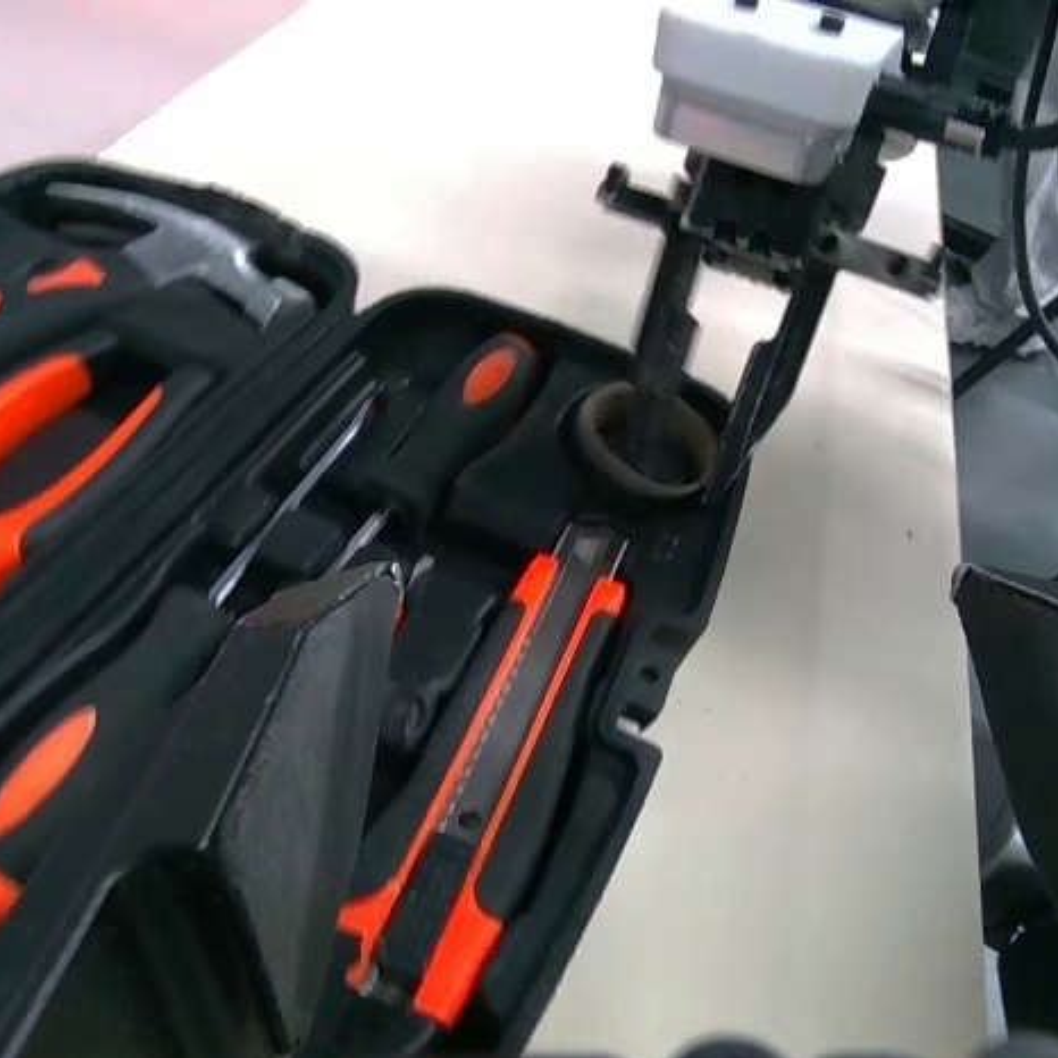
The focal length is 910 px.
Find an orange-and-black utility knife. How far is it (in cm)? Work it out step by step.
Location: (455, 850)
Opposite edges: (433, 734), (558, 800)
Size in the image = sqrt((558 - 433)**2 + (800 - 734)**2) = 141 px
Real size ~ 3.3 cm
Depth = focal length * real size / size in the image = 910 * 3.3 / 141 = 21.3 cm
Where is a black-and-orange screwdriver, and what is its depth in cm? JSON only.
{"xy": [101, 732], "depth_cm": 19.1}
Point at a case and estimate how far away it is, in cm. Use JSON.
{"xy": [171, 509], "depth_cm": 22.8}
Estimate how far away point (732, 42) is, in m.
0.178
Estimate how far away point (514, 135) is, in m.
0.459
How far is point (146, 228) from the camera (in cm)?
31.0
